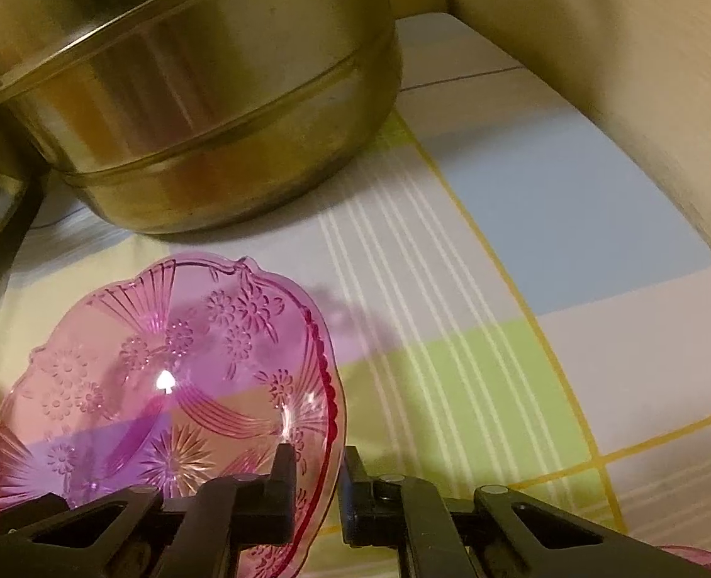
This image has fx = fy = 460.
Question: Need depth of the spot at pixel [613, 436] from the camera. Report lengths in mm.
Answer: Around 160 millimetres.

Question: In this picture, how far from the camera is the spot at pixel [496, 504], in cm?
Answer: 8.1 centimetres from the camera.

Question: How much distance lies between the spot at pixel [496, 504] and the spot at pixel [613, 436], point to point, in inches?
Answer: The distance is about 4.4 inches.

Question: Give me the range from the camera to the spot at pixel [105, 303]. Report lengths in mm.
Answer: Looks like 219 millimetres.

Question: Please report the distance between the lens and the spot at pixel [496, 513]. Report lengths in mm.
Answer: The camera is 77 millimetres from the spot at pixel [496, 513].

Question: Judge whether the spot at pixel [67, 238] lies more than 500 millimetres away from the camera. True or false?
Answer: False.

